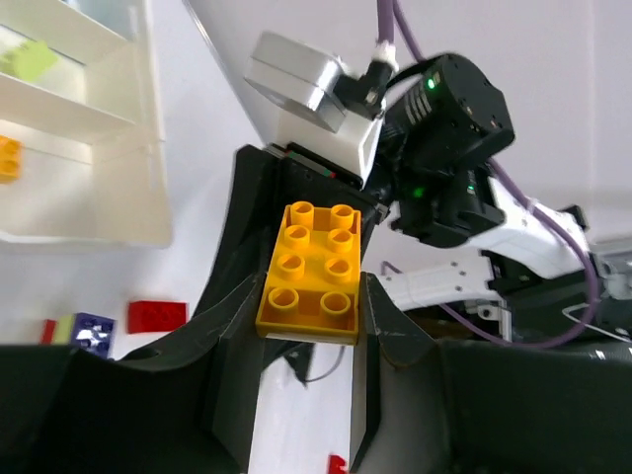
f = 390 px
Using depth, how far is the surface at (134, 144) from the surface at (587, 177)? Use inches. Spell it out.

Thirty-one inches

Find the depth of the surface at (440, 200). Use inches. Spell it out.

Eleven inches

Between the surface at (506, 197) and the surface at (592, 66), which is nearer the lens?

The surface at (506, 197)

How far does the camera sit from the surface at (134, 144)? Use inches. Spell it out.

Fourteen inches

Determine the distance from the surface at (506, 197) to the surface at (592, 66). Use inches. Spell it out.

Seventeen inches

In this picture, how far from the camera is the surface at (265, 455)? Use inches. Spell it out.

Twenty-one inches

